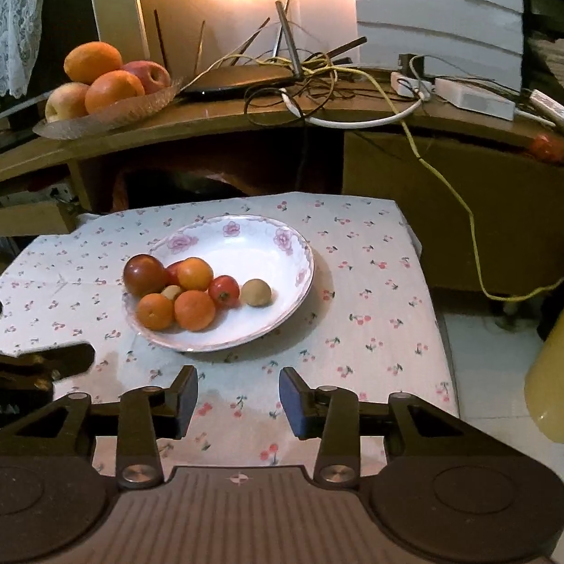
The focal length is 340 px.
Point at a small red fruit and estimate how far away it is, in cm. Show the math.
Pixel: (224, 291)
Edge pixels: (208, 291), (240, 291)
Span in pixels = 240 - 208 = 32 px
Real span ≈ 2.9 cm
Depth = focal length × real span / span in pixels = 340 × 2.9 / 32 = 30.8 cm
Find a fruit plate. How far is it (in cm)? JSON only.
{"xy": [130, 110], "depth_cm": 38.5}
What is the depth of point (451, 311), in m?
0.610
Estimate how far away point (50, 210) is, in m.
0.475
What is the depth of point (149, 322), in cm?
28.3
